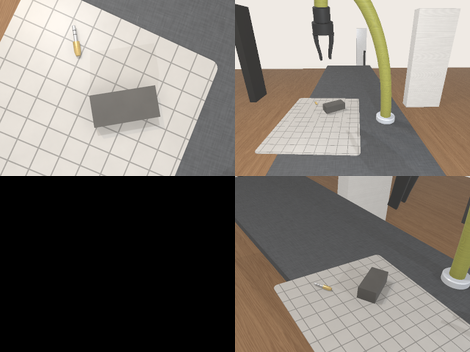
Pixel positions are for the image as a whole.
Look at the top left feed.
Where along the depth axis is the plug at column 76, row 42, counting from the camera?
37.6 cm
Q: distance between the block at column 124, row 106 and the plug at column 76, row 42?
14.0 cm
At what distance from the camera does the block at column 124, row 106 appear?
35.0 cm
